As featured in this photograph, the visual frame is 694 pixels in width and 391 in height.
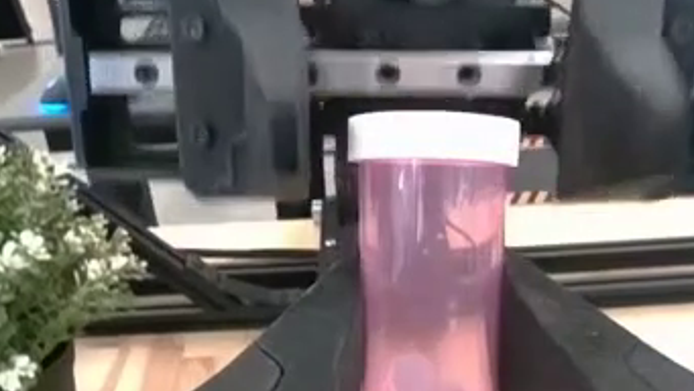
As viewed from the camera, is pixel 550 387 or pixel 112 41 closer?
pixel 550 387

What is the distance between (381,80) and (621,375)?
110 millimetres

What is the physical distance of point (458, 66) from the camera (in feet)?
0.527

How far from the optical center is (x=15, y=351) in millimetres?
361

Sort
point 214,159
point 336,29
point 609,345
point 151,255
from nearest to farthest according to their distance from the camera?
point 609,345 < point 214,159 < point 336,29 < point 151,255

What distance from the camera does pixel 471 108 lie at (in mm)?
171

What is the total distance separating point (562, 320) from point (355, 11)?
0.365 ft

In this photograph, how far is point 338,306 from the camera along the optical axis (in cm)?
8.8

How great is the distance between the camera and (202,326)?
55.8cm

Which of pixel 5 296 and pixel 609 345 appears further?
pixel 5 296

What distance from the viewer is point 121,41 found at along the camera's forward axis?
170 mm

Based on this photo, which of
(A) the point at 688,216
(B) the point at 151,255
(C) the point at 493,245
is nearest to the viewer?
(C) the point at 493,245

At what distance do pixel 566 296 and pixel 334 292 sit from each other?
0.032m

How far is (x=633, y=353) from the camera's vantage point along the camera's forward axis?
72mm

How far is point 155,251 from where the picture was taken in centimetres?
52.1

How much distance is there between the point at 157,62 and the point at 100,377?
0.416 m

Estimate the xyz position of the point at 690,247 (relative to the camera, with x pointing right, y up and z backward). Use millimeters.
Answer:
(309, -47, -585)

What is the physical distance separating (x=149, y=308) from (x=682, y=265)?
1.533ft

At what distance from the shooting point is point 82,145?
16.7 cm

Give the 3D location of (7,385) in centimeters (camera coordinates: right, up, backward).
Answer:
(-17.8, -10.0, -34.8)

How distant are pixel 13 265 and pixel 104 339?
0.750 ft

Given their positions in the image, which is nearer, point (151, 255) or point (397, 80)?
point (397, 80)

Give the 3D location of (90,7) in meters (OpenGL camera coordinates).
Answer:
(-0.064, 0.047, -0.164)
